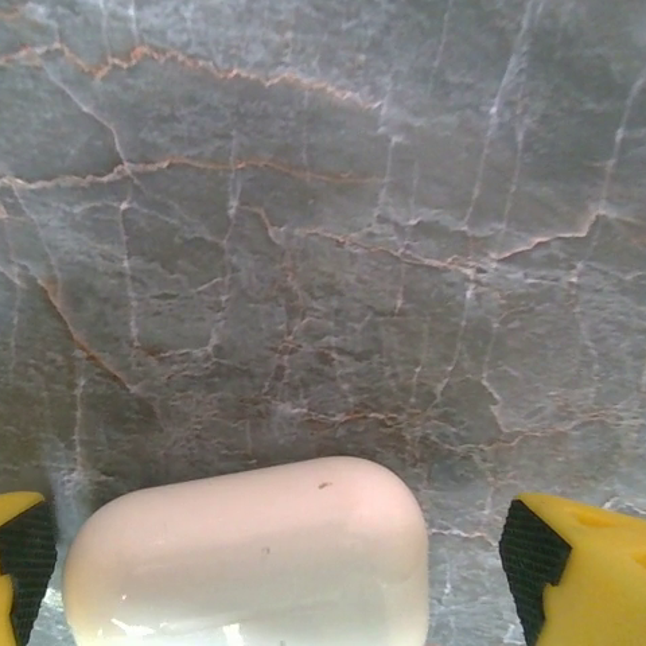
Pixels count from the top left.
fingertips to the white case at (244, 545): 1.4 centimeters
